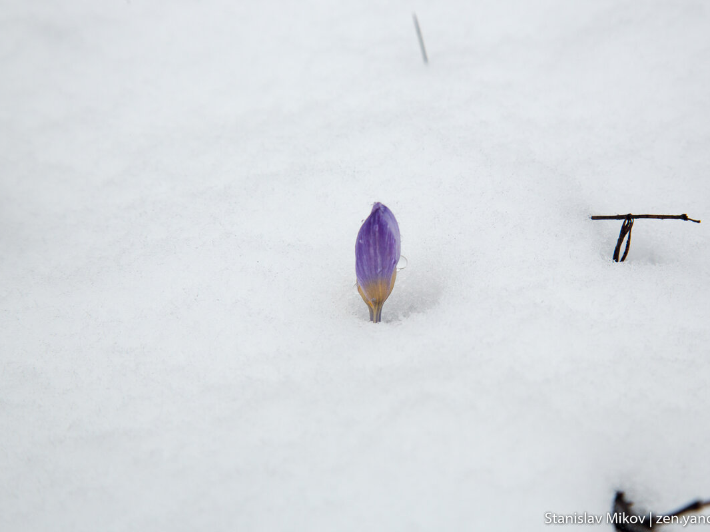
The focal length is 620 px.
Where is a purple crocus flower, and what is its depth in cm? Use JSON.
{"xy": [376, 258], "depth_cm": 21.3}
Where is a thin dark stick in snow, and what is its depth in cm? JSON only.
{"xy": [631, 224], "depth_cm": 22.7}
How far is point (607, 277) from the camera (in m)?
0.23
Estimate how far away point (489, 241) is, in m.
0.25
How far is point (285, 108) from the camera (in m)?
0.31
